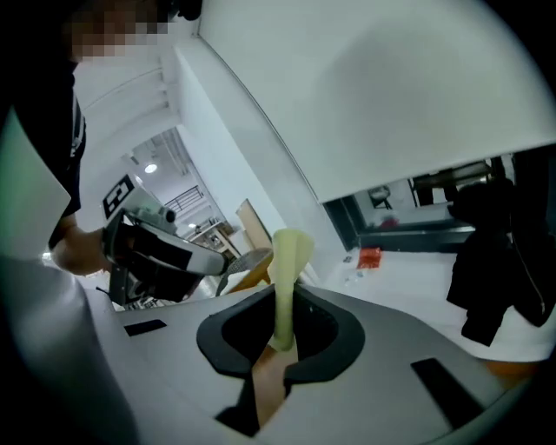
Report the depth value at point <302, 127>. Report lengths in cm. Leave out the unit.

45.0

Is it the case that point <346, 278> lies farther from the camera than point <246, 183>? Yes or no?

no

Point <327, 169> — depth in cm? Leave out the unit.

48.4

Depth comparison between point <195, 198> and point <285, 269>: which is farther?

point <195, 198>

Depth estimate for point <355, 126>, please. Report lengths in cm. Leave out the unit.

31.0

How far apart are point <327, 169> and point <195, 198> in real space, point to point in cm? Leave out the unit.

685.8

